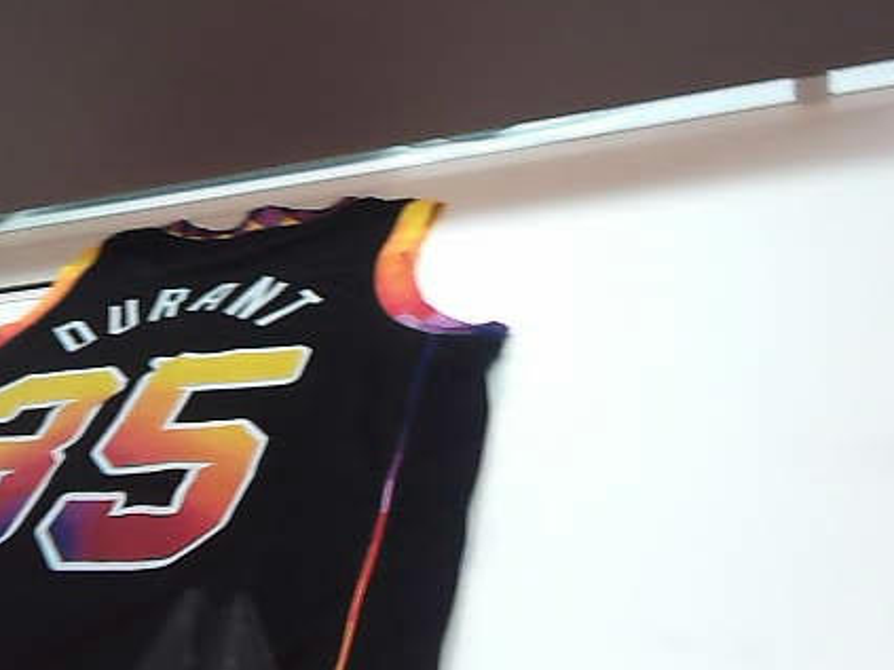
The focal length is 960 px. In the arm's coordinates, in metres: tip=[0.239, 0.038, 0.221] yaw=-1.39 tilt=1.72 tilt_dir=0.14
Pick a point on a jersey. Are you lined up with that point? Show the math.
Jersey: at (229, 413)
Where the gripper would land, going straight down: below the picture
Gap right in the picture: about -0.097 m
Gap up in the picture: about 0.372 m
Picture right, in the arm's axes = (cos(yaw), sin(yaw)) = (cos(-1.39), sin(-1.39)) = (0.180, -0.984)
Picture up, in the arm's axes = (-sin(yaw), cos(yaw)) = (0.984, 0.180)
Move = gap right * picture right + gap up * picture up = -0.097 * (0.180, -0.984) + 0.372 * (0.984, 0.180) = (0.349, 0.162) m
New position = tip + move = (0.239, 0.038) + (0.349, 0.162) = (0.588, 0.200) m
Distance to move = sqrt(0.349^2 + 0.162^2) = 0.385 m
Lined up (within 0.02 m)? 0.385 >= 0.02, so no
